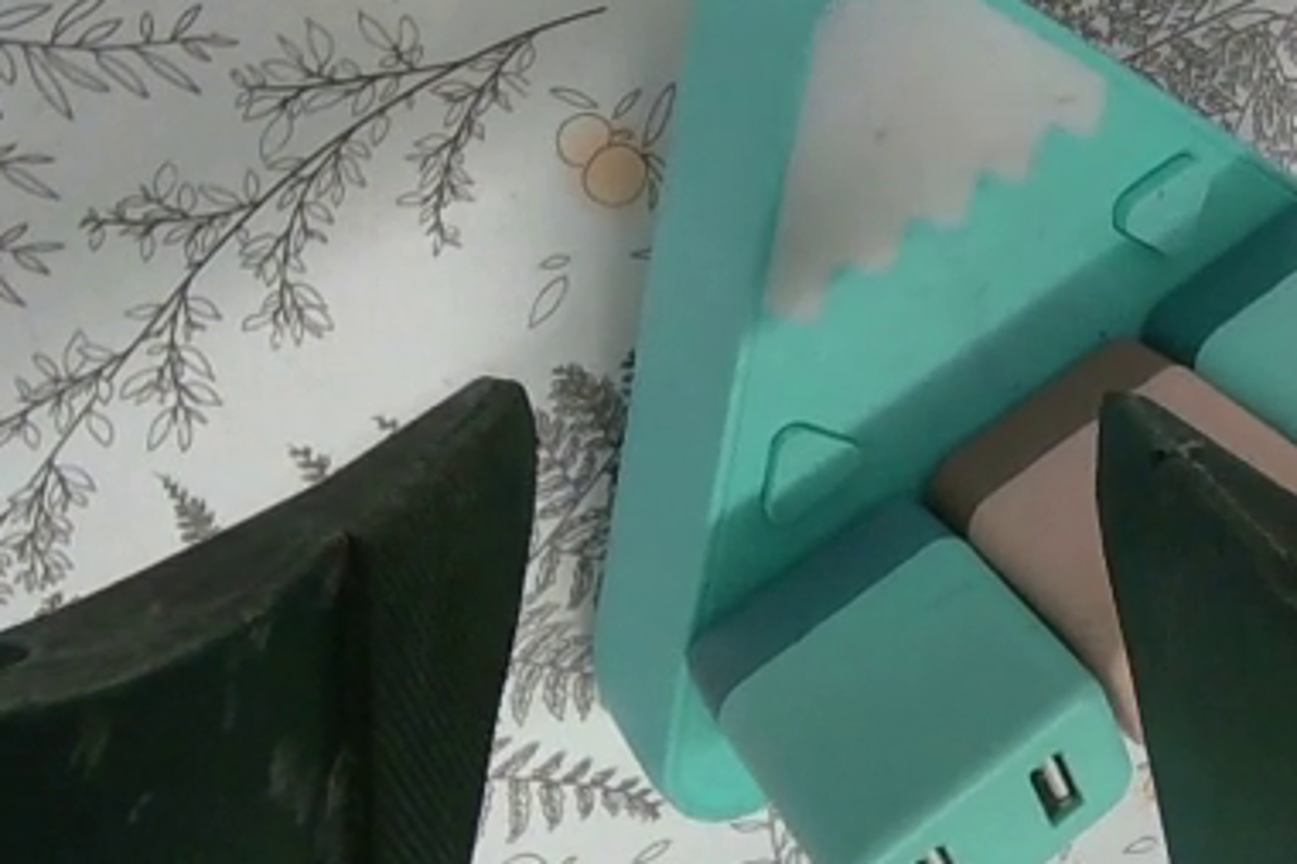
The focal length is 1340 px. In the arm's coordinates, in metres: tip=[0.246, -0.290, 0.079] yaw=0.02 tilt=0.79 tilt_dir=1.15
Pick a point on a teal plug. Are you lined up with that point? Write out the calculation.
Teal plug: pixel (930, 739)
Spot straight below the gripper: (726, 355)
Error right in the image ≈ 0.013 m
Error up in the image ≈ -0.039 m
Image right, in the arm's axes = (cos(yaw), sin(yaw)) = (cos(0.02), sin(0.02)) = (1.000, 0.020)
Image up, in the arm's axes = (-sin(yaw), cos(yaw)) = (-0.020, 1.000)
Move = error right · image right + error up · image up = 0.013 · (1.000, 0.020) + (-0.039) · (-0.020, 1.000) = (0.014, -0.039) m
Goal = tip + move = (0.246, -0.290) + (0.014, -0.039) = (0.260, -0.329) m
Distance to move = √(0.014² + (-0.039)²) = 0.041 m
Lined up (within 0.02 m)? 0.041 ≥ 0.02, so no
